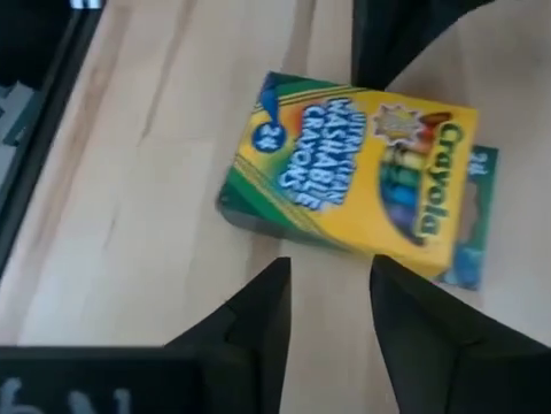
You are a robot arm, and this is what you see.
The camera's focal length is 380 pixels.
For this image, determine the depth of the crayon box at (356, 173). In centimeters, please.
roughly 15.1cm
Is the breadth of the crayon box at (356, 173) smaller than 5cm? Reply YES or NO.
NO
